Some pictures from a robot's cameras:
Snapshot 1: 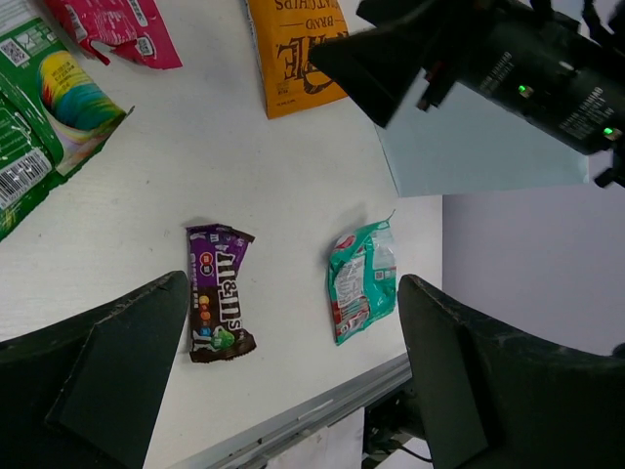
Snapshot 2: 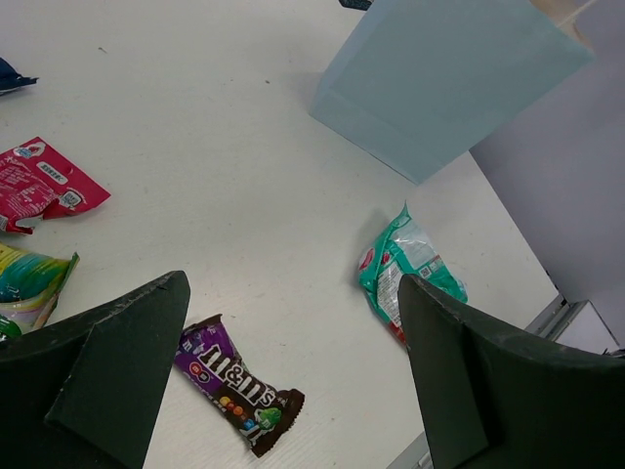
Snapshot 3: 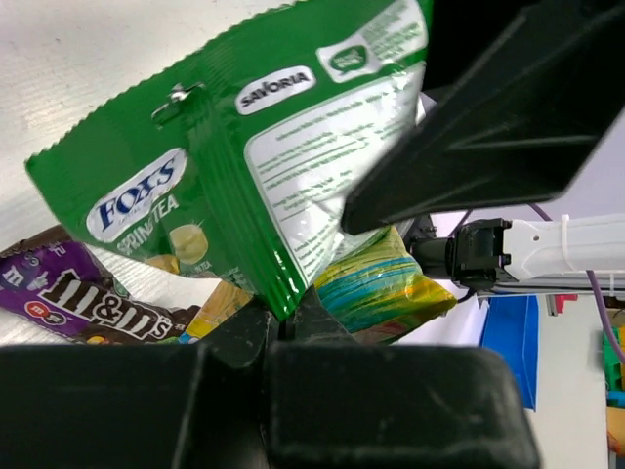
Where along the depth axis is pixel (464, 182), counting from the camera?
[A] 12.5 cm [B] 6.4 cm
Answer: [A]
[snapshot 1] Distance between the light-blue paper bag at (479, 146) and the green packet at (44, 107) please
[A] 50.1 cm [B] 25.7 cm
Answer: [A]
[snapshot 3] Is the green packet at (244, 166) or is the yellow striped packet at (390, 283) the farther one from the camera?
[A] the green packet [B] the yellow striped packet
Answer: [B]
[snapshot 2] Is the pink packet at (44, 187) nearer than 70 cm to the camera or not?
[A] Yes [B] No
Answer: [A]
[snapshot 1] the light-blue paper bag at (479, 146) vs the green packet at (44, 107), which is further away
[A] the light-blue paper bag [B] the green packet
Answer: [A]
